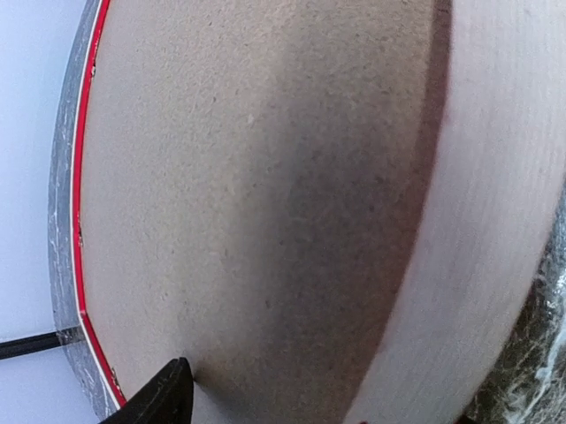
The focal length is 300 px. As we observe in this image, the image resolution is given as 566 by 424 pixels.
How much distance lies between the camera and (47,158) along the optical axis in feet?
1.493

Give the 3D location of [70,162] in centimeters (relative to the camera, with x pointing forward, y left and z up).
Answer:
(33.8, 27.4, 6.8)

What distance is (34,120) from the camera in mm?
409

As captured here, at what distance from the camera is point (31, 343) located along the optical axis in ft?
1.723

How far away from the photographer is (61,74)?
0.411 meters

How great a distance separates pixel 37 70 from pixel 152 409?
22.83 inches

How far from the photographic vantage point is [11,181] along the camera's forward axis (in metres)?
0.415

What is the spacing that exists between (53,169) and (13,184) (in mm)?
117

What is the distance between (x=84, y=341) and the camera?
36.0 centimetres

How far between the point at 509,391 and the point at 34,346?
2.809ft

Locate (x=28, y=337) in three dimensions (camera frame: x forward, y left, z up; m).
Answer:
(0.528, 0.605, -0.306)

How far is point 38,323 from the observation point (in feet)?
1.786

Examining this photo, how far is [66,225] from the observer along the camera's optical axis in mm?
358

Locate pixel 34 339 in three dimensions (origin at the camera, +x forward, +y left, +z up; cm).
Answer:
(53.6, 59.0, -31.1)

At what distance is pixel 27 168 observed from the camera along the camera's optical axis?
43.2cm
